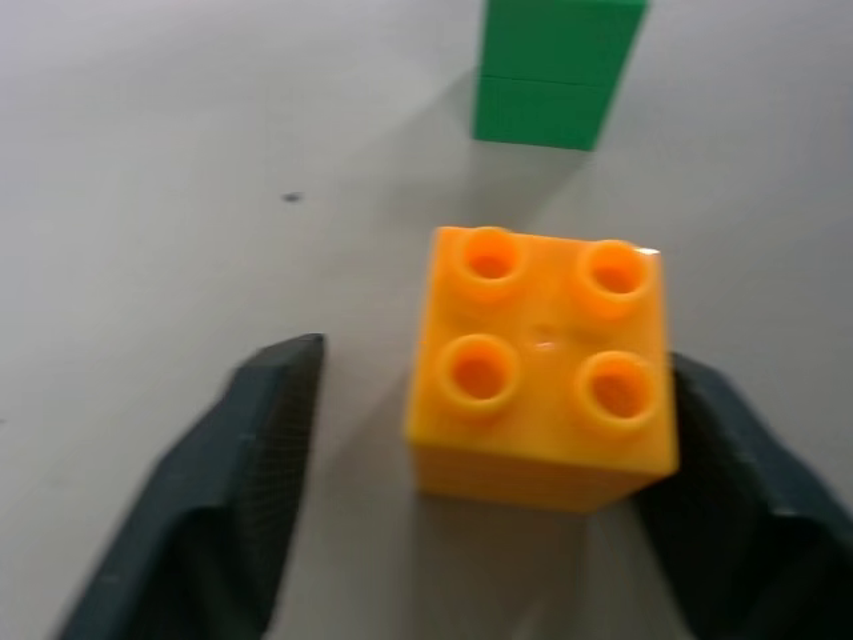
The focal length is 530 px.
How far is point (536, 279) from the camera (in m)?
0.080
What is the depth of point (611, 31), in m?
0.106
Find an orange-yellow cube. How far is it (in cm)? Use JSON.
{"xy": [540, 399], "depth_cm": 7.2}
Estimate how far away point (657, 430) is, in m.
0.070
